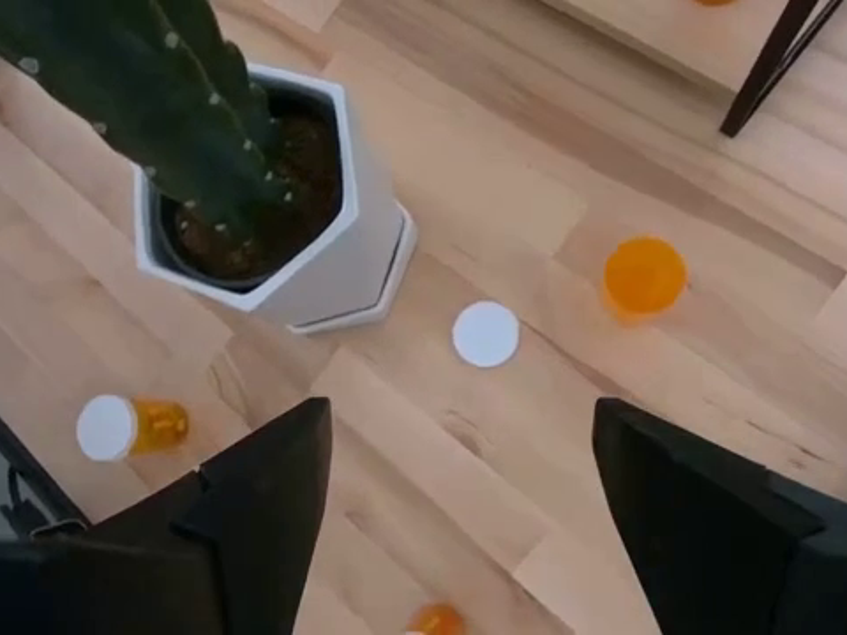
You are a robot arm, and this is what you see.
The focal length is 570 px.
Of the cactus at (131, 59) and the white cap at (108, 417), is the cactus at (131, 59) the one that isn't nearer the camera?
[1] no
[2] yes
1
If the photo were mistakenly rotated 180 degrees and then flipped left-to-right, which side of centre would the white cap at (108, 417) be on, right or left?
[1] left
[2] right
1
If the camera may only move in a straight line, which of the white cap at (108, 417) or the cactus at (131, 59) is the shorter trip to bump?
[1] the cactus
[2] the white cap
1
